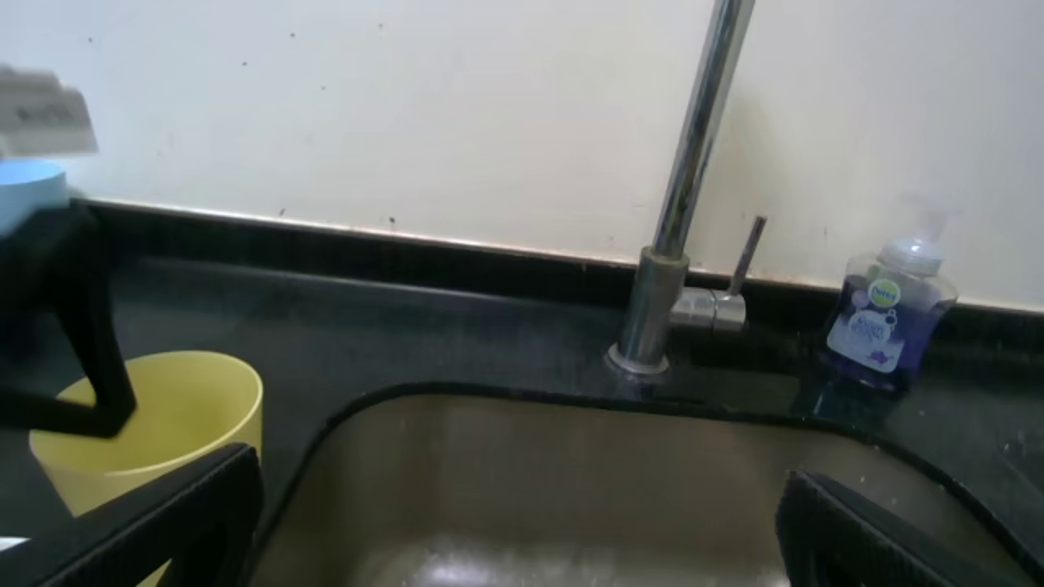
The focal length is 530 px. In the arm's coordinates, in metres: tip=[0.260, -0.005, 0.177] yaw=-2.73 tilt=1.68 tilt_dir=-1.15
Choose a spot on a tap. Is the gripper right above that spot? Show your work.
Tap: at (694, 178)
Going straight down, the gripper lands: below the image
Error right in the image ≈ 0.106 m
Error up in the image ≈ 0.320 m
Image right, in the arm's axes = (cos(yaw), sin(yaw)) = (cos(-2.73), sin(-2.73)) = (-0.916, -0.400)
Image up, in the arm's axes = (-sin(yaw), cos(yaw)) = (0.400, -0.916)
Move = error right × image right + error up × image up = 0.106 × (-0.916, -0.400) + 0.320 × (0.400, -0.916) = (0.031, -0.336) m
Target = tip + move = (0.260, -0.005) + (0.031, -0.336) = (0.291, -0.341) m
Length of the move = √(0.031² + (-0.336)²) = 0.337 m
Lined up (within 0.02 m)? 0.337 ≥ 0.02, so no
